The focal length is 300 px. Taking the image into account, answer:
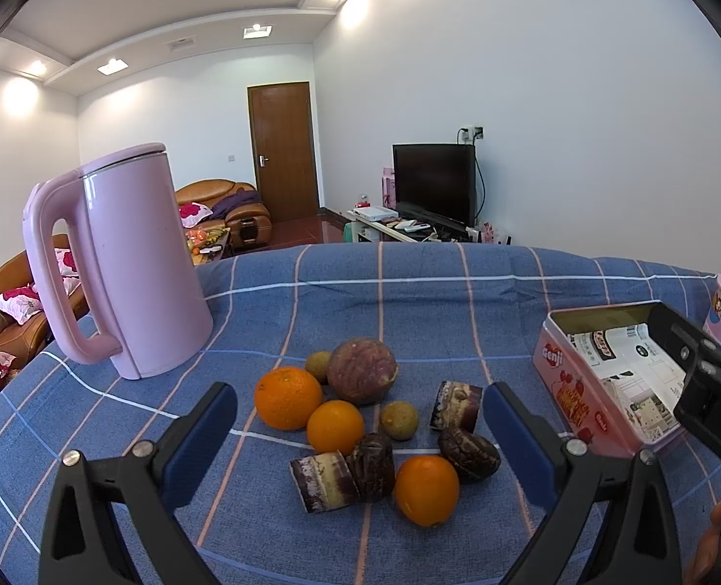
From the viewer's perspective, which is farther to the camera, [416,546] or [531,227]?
[531,227]

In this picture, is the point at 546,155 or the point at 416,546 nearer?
the point at 416,546

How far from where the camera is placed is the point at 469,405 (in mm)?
167

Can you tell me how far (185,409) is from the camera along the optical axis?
0.656 feet

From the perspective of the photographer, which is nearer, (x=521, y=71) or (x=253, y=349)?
(x=253, y=349)

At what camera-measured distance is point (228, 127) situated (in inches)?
132.55

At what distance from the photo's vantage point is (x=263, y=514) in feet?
0.422

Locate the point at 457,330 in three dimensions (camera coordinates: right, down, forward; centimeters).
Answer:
(9.3, 3.6, 27.3)

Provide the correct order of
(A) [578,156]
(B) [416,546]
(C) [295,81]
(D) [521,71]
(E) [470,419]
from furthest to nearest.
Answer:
(C) [295,81]
(D) [521,71]
(A) [578,156]
(E) [470,419]
(B) [416,546]

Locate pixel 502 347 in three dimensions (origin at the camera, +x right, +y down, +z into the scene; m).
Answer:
(0.133, 0.051, 0.253)

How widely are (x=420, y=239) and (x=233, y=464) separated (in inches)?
61.26

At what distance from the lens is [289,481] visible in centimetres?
15.1

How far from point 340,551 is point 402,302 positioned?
227mm

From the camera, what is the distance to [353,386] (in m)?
0.192

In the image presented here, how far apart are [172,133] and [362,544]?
4.522 metres

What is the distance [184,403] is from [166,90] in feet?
15.103

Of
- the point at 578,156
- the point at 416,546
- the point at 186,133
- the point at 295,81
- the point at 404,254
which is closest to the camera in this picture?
the point at 416,546

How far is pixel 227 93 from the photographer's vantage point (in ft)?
10.353

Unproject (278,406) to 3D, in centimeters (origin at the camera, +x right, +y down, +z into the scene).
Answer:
(-5.2, 7.2, 17.6)

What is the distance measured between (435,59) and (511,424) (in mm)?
2142

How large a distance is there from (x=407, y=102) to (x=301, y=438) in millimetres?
2323

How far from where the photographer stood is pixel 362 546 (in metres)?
0.113

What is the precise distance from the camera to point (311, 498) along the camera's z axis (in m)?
0.120
